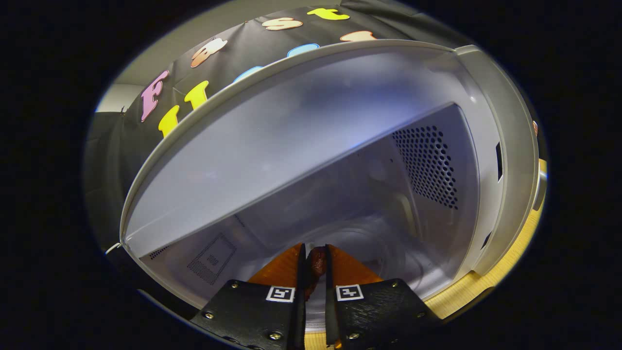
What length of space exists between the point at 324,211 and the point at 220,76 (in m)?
0.666

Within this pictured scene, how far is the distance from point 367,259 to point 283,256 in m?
0.128

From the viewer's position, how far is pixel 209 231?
0.233m

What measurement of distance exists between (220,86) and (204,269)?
2.095 ft

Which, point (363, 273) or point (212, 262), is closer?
point (363, 273)

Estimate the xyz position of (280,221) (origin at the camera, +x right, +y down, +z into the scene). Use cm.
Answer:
(-7.4, 9.6, 31.1)

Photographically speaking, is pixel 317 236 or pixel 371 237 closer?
pixel 371 237

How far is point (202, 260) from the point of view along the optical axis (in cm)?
18.2

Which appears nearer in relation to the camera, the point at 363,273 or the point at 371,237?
the point at 363,273

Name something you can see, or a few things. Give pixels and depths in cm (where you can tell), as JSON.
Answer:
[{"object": "open microwave", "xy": [491, 146]}, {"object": "smaller dotted square", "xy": [212, 258], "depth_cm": 20.4}, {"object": "round glass plate", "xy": [388, 253]}]

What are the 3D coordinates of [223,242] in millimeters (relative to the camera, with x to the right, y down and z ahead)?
(-183, 137, 252)

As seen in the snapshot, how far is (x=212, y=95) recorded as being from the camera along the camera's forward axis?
41.1 cm

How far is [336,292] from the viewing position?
63 millimetres

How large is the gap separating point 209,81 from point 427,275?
33.22 inches

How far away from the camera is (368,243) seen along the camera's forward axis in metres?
0.206

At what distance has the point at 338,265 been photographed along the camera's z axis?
101mm

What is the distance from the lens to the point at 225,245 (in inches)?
9.96

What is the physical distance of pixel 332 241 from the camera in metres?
0.256
